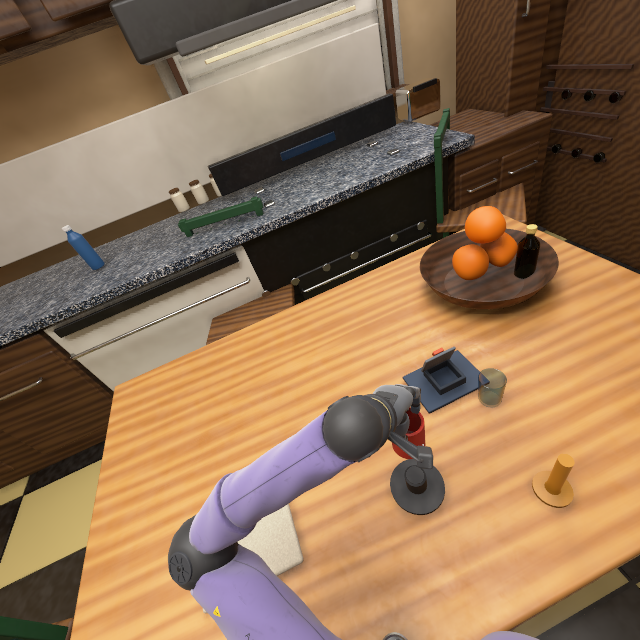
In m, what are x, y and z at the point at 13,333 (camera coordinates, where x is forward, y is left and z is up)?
(1.548, 1.417, -0.062)

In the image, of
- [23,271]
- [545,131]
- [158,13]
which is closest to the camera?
[158,13]

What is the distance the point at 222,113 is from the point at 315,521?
239.2 cm

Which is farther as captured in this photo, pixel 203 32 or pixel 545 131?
pixel 545 131

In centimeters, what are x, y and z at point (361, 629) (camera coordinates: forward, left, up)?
(59.3, -7.3, -54.8)

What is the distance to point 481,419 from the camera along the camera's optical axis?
0.805m

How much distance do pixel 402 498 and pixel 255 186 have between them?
194.2cm

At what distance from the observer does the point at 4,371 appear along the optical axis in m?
1.652

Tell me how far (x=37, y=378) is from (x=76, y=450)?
0.635 m

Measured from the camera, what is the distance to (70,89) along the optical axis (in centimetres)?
208.1

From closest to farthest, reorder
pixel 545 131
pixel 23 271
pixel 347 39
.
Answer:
pixel 545 131
pixel 347 39
pixel 23 271

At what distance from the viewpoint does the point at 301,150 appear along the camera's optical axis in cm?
202.4

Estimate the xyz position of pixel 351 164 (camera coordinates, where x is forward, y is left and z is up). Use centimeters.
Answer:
(193.7, -18.2, 89.9)

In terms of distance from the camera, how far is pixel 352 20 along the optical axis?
2323mm

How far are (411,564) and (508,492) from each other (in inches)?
9.57

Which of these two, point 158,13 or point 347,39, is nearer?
point 158,13

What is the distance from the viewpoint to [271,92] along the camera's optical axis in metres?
2.215

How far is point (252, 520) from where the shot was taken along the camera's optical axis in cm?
42.0

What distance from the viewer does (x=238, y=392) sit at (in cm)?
107.4

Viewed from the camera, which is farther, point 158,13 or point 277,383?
point 158,13

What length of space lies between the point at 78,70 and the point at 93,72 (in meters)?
0.079

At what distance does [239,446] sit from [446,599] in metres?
0.578

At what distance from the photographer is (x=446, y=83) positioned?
2.824m
